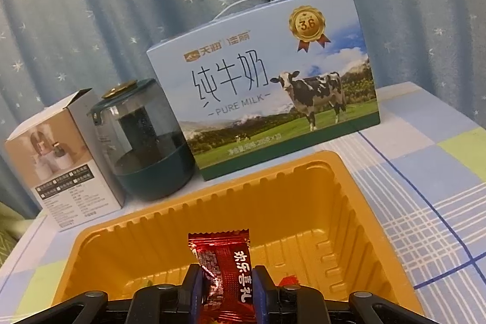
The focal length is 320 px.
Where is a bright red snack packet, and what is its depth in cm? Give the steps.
Location: (221, 254)
Edges: (218, 233), (224, 321)
Span in the image = √((224 − 218)² + (321 − 233)²) = 88 px
Physical span ≈ 4.3 cm
Depth = focal length × physical span / span in the image = 320 × 4.3 / 88 = 15.6 cm
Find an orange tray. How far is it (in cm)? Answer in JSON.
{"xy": [312, 225], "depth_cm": 29.9}
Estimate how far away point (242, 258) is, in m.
0.150
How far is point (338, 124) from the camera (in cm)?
42.9
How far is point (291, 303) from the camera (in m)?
0.096
